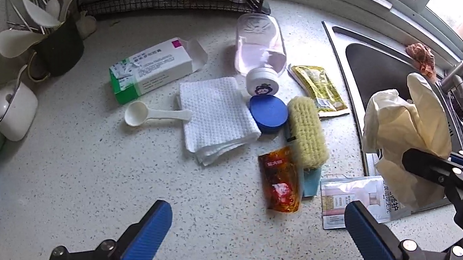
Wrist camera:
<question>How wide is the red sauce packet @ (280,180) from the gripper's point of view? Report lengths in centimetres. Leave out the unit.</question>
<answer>3.9</answer>
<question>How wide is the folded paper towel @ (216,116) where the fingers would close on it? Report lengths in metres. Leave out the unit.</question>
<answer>0.076</answer>
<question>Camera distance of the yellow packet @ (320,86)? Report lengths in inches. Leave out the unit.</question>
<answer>11.0</answer>
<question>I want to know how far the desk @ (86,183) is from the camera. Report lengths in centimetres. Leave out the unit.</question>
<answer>16.8</answer>
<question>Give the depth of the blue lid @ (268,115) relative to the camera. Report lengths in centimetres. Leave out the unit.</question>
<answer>22.4</answer>
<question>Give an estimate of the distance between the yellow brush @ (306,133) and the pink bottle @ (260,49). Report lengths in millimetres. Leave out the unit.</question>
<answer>117</answer>
